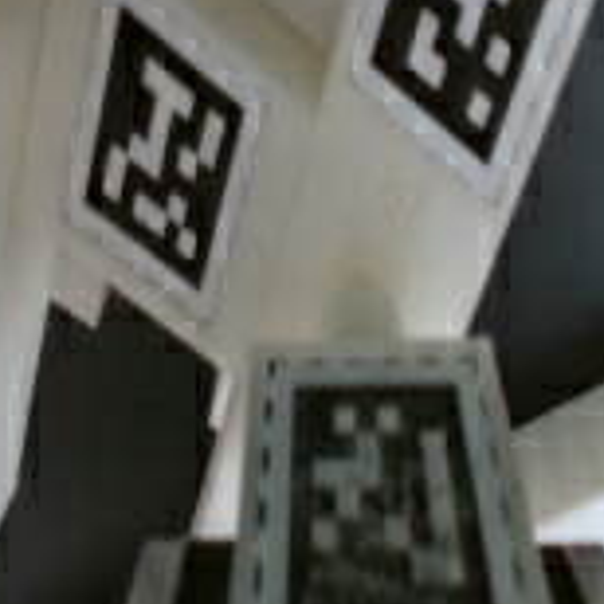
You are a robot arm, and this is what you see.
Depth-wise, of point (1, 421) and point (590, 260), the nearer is point (1, 421).
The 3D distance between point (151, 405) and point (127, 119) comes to 140 mm.
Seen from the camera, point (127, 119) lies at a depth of 100 mm.
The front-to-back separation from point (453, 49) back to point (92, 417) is 143 mm.
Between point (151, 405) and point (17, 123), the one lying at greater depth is point (151, 405).
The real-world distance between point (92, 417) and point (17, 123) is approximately 143 mm.
